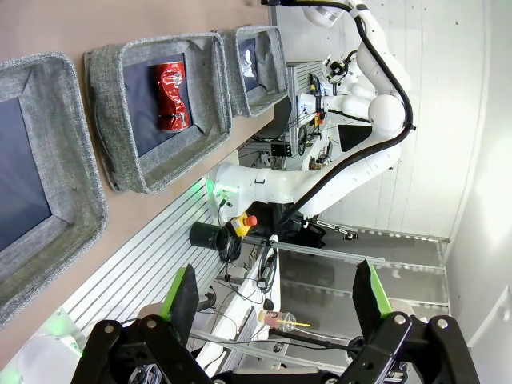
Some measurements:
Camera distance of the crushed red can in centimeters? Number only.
48
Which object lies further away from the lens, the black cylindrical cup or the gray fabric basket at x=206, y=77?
black cylindrical cup
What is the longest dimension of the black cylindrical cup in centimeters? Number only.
12
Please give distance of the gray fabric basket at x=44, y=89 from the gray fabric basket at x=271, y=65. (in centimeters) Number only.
69
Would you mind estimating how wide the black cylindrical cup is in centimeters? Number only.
7
